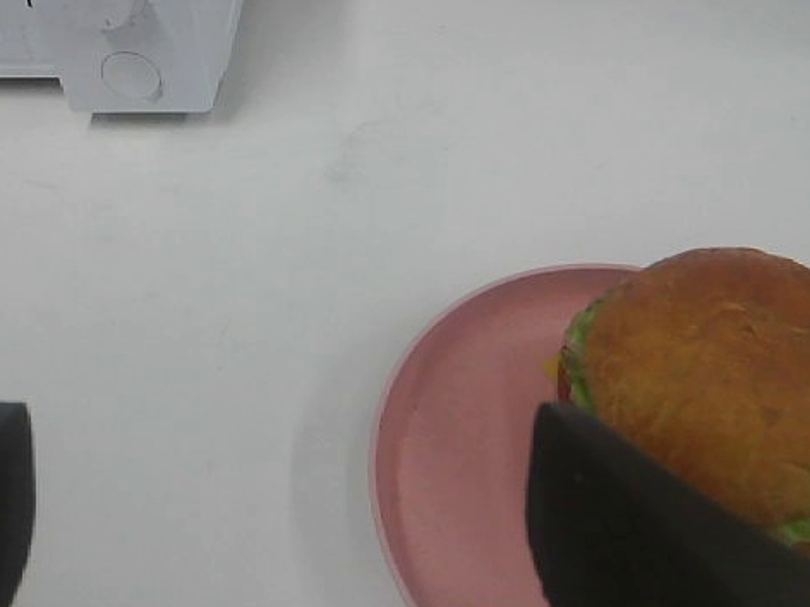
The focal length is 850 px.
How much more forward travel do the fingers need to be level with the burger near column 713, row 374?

11.7 centimeters more.

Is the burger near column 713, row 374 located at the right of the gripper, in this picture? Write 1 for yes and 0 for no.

1

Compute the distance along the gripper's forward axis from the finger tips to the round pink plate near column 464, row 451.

About 21.4 centimeters along the axis.

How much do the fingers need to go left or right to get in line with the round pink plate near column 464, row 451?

8.3 centimeters to the right, approximately.

